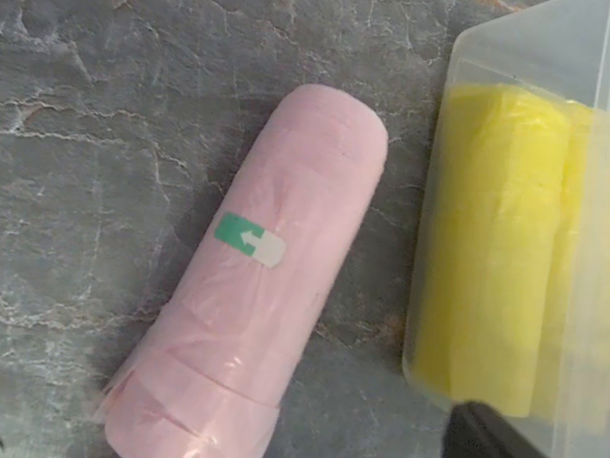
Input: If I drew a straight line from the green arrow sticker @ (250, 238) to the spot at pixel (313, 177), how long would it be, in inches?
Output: approx. 1.2 inches
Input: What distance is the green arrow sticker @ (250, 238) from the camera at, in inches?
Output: approx. 7.2 inches
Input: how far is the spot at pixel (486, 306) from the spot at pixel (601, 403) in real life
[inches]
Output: approx. 2.1 inches
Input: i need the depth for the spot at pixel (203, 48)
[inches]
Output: approx. 8.0 inches
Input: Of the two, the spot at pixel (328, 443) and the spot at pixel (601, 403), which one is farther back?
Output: the spot at pixel (328, 443)
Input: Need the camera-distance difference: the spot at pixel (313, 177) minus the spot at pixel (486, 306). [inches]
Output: approx. -2.4 inches
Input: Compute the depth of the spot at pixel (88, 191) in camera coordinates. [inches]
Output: approx. 7.3 inches
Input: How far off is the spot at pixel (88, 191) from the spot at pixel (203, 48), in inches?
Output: approx. 2.8 inches
